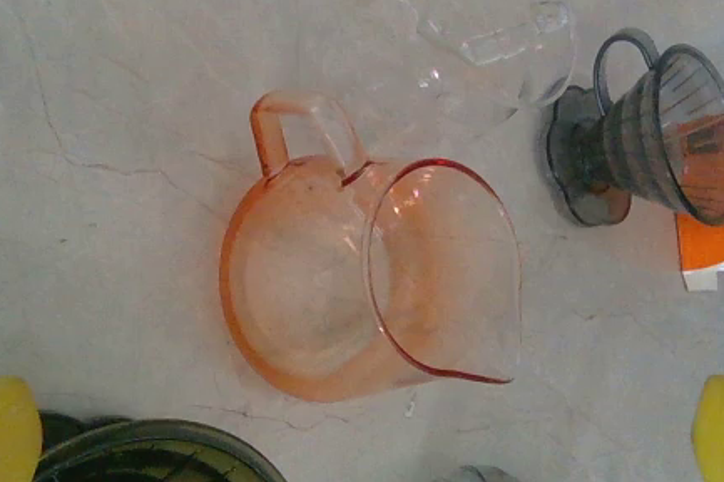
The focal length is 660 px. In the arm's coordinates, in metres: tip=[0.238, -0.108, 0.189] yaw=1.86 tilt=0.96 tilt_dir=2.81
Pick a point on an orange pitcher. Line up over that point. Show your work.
Orange pitcher: pixel (415, 285)
Where the gripper would land: (39, 375)
Gap right in the image ≈ 0.164 m
Gap up in the image ≈ 0.038 m
Image right, in the arm's axes = (cos(yaw), sin(yaw)) = (cos(1.86), sin(1.86)) = (-0.285, 0.958)
Image up, in the arm's axes = (-sin(yaw), cos(yaw)) = (-0.958, -0.285)
Move = gap right × image right + gap up × image up = 0.164 × (-0.285, 0.958) + 0.038 × (-0.958, -0.285) = (-0.083, 0.146) m
New position = tip + move = (0.238, -0.108) + (-0.083, 0.146) = (0.155, 0.038) m
Distance to move = √((-0.083)² + 0.146²) = 0.168 m
Lined up before the move (within 0.02 m)? 0.168 ≥ 0.02, so no
